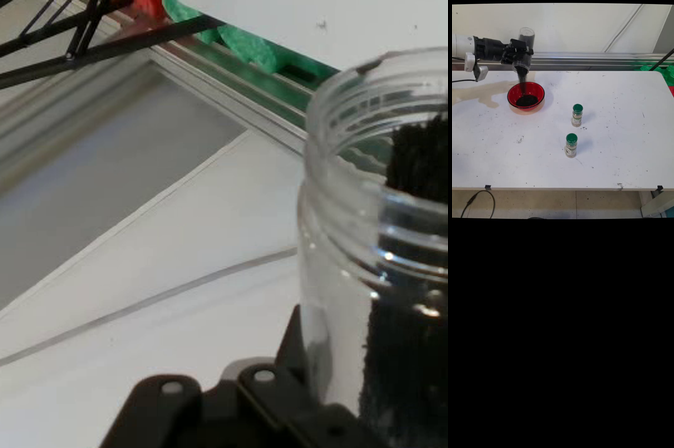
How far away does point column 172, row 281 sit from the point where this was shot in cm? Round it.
80 cm.

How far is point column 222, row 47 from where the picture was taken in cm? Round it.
97 cm.

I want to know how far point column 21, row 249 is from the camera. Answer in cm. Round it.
94 cm.

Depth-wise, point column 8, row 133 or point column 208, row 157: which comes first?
Point column 208, row 157.

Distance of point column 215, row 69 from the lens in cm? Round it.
95 cm.

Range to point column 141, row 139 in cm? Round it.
102 cm.

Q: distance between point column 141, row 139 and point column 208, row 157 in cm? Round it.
13 cm.

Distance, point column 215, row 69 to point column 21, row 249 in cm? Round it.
32 cm.

